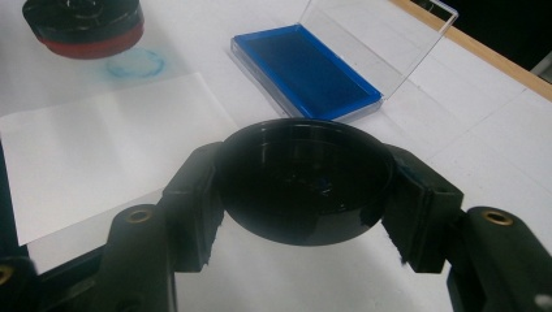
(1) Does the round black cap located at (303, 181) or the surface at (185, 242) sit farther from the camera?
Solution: The round black cap located at (303, 181) lies farther out.
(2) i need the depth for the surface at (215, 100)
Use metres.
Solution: It's 0.245 m away.
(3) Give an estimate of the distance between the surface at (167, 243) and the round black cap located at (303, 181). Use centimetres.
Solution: Best guess: 6.1 cm.
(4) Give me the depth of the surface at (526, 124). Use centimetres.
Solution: 29.9 cm, roughly.
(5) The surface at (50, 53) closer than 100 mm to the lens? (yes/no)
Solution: No.
